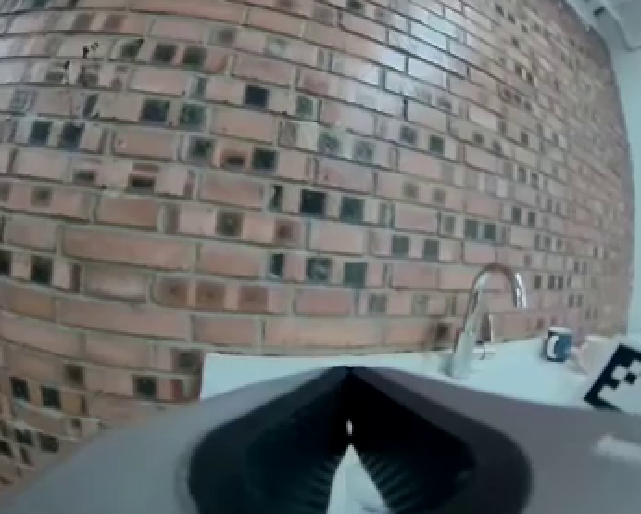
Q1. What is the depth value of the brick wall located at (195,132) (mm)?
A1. 432

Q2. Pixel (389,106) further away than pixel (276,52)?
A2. Yep.

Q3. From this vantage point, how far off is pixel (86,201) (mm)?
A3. 391

